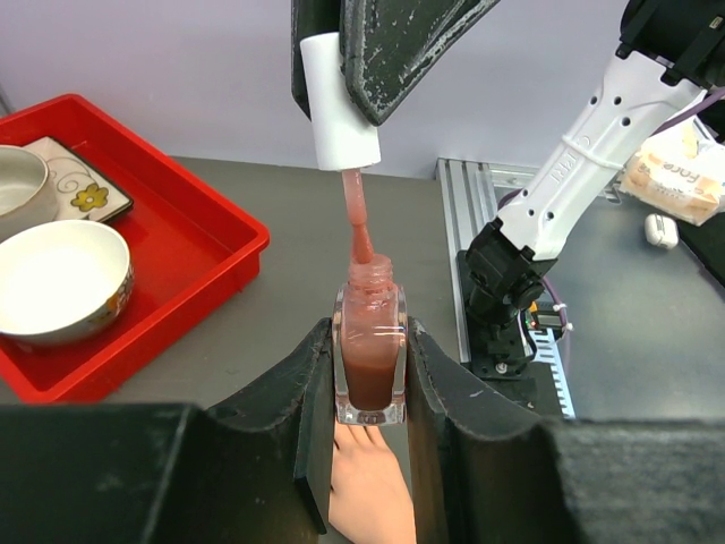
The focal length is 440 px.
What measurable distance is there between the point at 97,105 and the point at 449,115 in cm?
56.8

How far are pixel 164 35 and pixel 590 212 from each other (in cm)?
71.1

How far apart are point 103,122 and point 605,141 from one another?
661 millimetres

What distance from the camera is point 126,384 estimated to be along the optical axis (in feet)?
1.59

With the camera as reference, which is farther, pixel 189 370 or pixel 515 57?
pixel 515 57

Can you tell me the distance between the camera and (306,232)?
2.125 feet

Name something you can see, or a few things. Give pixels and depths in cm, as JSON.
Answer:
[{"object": "white cap", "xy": [338, 108], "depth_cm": 10.2}, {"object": "small bottle", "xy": [369, 351], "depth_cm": 11.5}]

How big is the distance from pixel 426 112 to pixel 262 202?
29.6 centimetres

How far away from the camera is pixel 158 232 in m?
0.62

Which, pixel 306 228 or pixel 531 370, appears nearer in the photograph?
pixel 531 370

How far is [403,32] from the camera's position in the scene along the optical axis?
0.10 m

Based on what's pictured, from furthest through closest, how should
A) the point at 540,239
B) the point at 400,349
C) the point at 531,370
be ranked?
the point at 531,370
the point at 540,239
the point at 400,349

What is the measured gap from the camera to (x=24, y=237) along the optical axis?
501 mm

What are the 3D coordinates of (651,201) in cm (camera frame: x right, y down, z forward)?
(47.4, -12.0, 73.3)

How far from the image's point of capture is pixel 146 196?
0.66 meters

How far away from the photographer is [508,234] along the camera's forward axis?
1.510 ft

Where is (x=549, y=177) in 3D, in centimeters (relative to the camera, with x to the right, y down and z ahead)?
(17.4, -9.1, 42.1)

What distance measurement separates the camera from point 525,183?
0.77m
